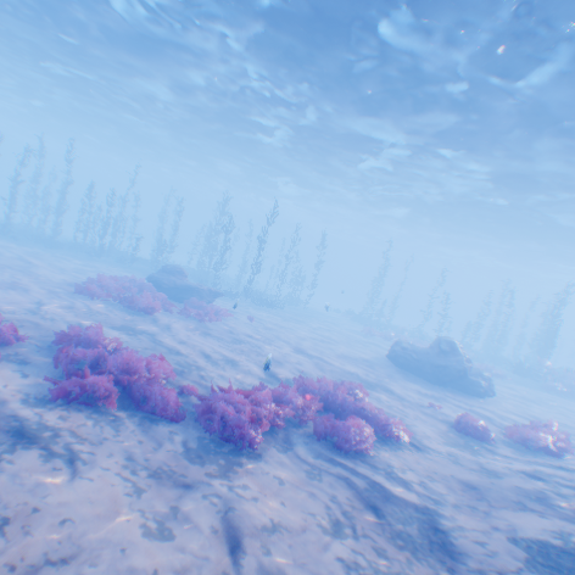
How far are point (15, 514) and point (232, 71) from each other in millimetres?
22227

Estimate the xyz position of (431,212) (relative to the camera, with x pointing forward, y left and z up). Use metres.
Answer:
(40.80, -14.45, 7.47)

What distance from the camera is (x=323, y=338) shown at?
23166 mm

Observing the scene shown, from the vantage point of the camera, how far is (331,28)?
15563mm

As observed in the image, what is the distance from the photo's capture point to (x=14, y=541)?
369 cm

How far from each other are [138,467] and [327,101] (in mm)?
21237

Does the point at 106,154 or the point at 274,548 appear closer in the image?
the point at 274,548

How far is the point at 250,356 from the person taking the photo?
1387cm

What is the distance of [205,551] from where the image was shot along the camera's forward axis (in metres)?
4.36

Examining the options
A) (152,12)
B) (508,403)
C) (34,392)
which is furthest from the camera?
(508,403)

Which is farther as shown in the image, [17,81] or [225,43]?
[17,81]

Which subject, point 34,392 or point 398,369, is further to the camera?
point 398,369

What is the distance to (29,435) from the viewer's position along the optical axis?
5.46 meters

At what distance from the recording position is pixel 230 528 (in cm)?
487

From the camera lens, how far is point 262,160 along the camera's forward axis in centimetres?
3801

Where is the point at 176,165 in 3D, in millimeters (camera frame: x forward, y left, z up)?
(52815, 15324, 16547)

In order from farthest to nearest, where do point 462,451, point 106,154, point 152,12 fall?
point 106,154 → point 152,12 → point 462,451

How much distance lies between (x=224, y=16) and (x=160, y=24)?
402 cm

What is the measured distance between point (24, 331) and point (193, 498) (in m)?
7.22

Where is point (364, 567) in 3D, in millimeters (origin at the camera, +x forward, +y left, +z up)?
(4939, -977, -3591)

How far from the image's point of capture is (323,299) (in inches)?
2608

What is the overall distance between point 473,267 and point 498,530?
74746 millimetres

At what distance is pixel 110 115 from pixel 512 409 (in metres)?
39.2
